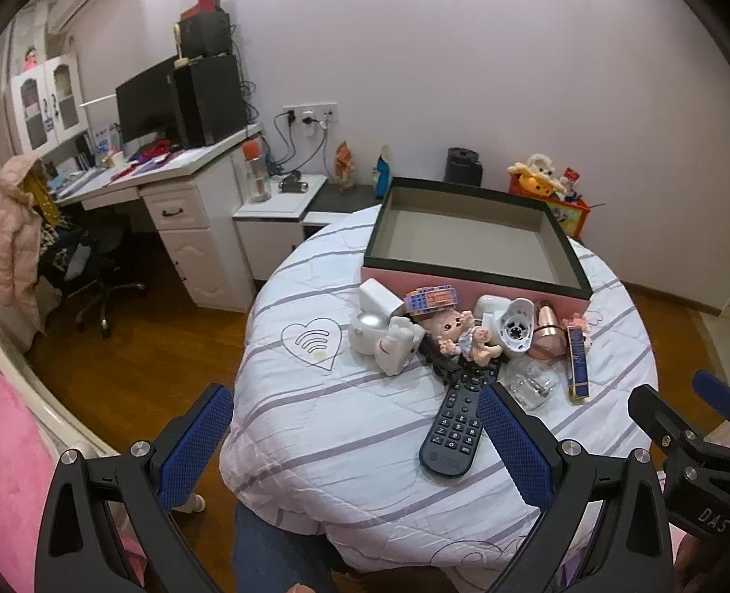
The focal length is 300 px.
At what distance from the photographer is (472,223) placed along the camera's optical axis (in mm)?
470

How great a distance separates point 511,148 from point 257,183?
1.09 m

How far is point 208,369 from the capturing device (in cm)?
109.0

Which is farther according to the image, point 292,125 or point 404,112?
point 292,125

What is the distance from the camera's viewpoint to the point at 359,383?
27.1cm

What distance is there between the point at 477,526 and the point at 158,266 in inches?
81.34

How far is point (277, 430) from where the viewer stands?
241 mm

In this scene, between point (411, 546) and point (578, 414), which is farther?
point (578, 414)

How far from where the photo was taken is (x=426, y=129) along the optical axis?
1.08 m

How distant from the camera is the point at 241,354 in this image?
1.15 m

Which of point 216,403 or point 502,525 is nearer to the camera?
point 216,403

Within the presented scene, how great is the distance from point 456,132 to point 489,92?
24.0cm

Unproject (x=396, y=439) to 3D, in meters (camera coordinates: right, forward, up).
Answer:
(0.028, 0.231, -0.121)

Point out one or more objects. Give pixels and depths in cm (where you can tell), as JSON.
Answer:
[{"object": "doll", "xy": [461, 337], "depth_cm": 27.3}, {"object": "striped white cloth", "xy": [341, 445], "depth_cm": 22.8}, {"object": "clear glass bottle", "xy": [533, 390]}, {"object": "black remote", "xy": [456, 426], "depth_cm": 22.5}, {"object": "office chair", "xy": [91, 268]}, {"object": "pink bed", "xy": [5, 455]}]

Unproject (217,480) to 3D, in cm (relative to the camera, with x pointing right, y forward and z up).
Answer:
(-50.9, 79.1, -64.4)

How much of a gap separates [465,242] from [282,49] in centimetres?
117.9

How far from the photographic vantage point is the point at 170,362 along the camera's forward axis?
1100mm

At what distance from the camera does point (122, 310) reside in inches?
51.85
